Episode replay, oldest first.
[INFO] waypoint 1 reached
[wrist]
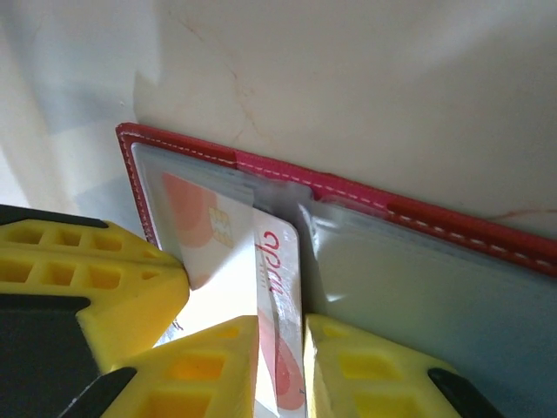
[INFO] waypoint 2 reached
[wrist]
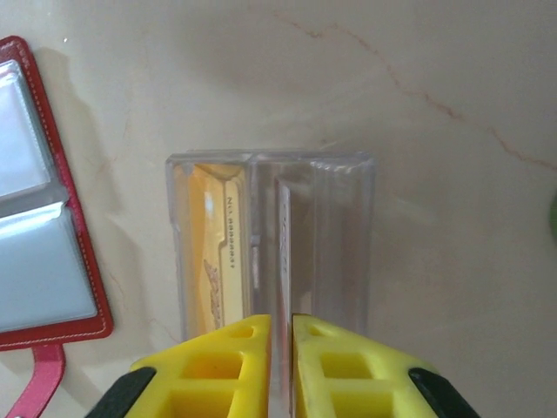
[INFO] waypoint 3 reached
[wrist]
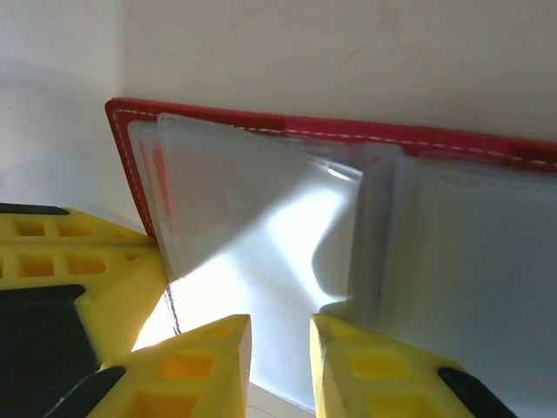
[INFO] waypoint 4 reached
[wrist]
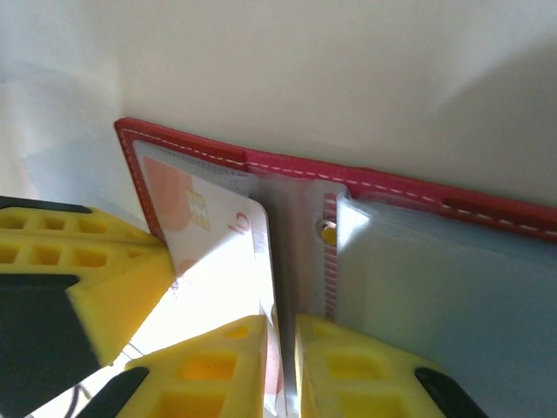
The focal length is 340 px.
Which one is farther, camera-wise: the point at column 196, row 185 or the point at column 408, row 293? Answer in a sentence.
Of the point at column 196, row 185 and the point at column 408, row 293, the one with the larger depth is the point at column 196, row 185.
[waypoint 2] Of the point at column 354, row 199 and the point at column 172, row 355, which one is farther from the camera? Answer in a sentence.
Given the point at column 172, row 355 and the point at column 354, row 199, the farther one from the lens is the point at column 354, row 199.
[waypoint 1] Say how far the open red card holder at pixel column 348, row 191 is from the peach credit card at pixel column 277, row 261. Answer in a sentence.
The Euclidean distance from the open red card holder at pixel column 348, row 191 to the peach credit card at pixel column 277, row 261 measures 2.6cm.
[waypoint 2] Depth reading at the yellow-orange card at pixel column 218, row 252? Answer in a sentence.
In camera coordinates, the yellow-orange card at pixel column 218, row 252 has a depth of 12.7cm.
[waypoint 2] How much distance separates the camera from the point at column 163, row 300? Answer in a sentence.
The distance from the camera to the point at column 163, row 300 is 17.6cm.
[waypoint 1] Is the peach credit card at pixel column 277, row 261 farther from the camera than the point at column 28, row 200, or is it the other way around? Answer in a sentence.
As for the peach credit card at pixel column 277, row 261 and the point at column 28, row 200, the farther away is the point at column 28, row 200.
